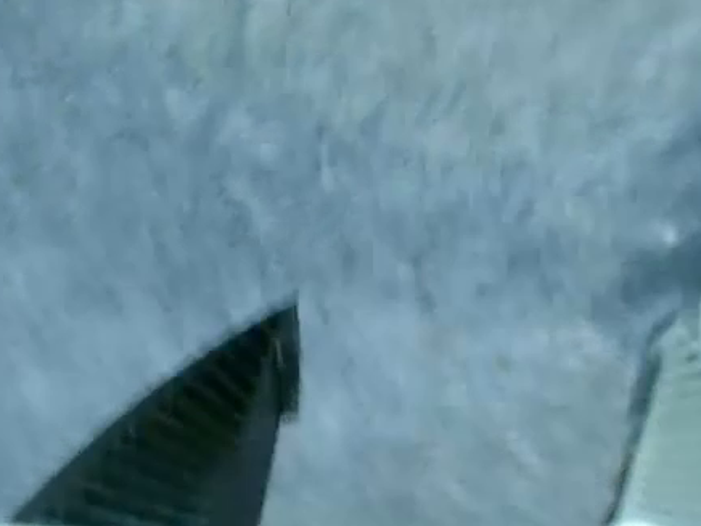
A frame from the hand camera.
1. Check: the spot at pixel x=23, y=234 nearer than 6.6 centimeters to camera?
no
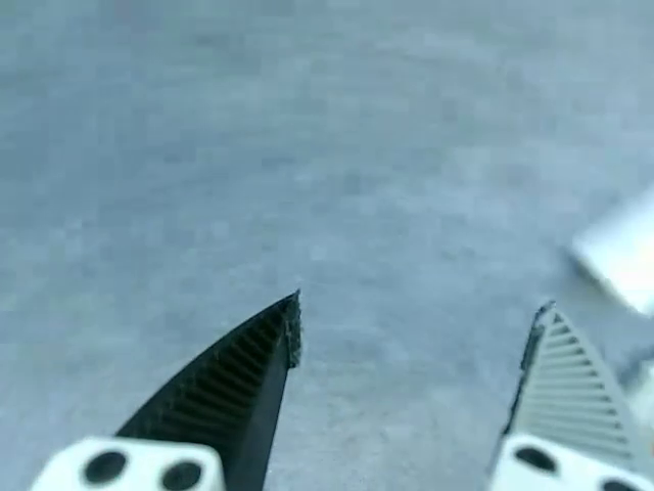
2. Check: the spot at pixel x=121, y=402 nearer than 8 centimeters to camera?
no
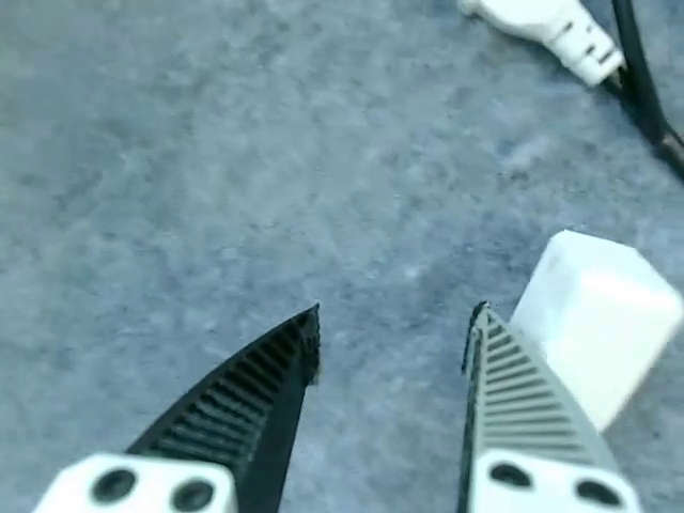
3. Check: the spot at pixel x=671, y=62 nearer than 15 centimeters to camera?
yes
